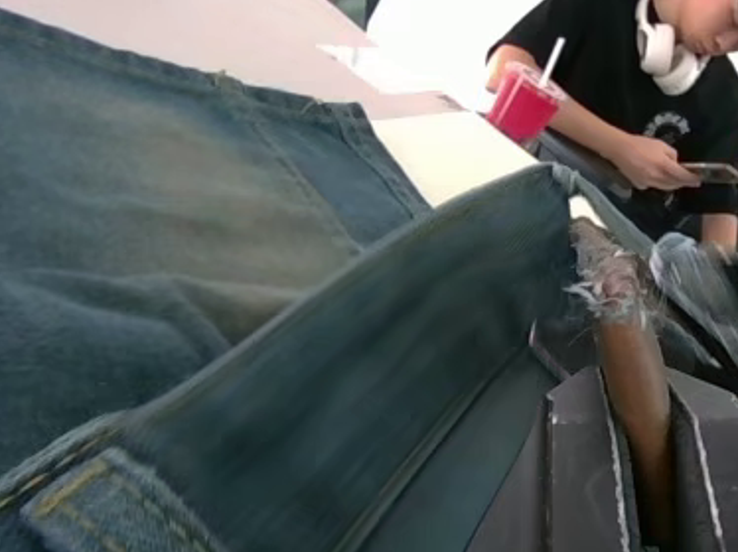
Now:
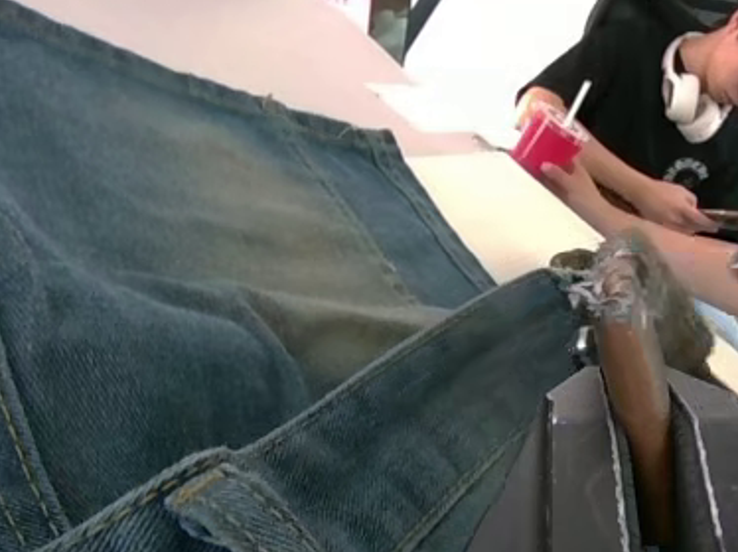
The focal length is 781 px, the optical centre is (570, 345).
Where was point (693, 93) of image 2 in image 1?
[668, 44]
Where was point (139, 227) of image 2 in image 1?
[66, 220]
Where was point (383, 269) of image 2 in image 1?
[350, 251]
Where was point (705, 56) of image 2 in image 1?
[679, 5]
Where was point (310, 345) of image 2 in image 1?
hidden
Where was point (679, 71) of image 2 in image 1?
[653, 22]
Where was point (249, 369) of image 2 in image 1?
[193, 371]
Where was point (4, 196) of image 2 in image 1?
out of view
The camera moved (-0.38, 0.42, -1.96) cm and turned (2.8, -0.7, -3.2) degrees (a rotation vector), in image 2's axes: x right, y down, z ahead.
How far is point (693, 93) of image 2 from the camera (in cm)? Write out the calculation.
Match in image 1: (668, 44)
Lens distortion: small
Corrected for the turn = (668, 44) rotated by (-2.8, 0.7, 3.2) degrees = (691, 93)
Disparity in x = 691 - 693 = -2 px, too small to triangulate
Depth ~ 137.5 cm
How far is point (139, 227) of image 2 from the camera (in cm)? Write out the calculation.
Match in image 1: (66, 220)
Lens distortion: small
Corrected for the turn = (66, 220) rotated by (-2.8, 0.7, 3.2) degrees = (90, 232)
Disparity in x = 90 - 139 = -49 px
Pixels from centre = 90 - 570 = -480 px
Depth = (focal length * move right - pixels from centre * move ahead) / disparity = (781 * (-0.38) - (-480) * (-1.96)) / (-49) = (-296.78 - 940.8) / (-49) = -1237.58 / (-49) = 25.3 cm
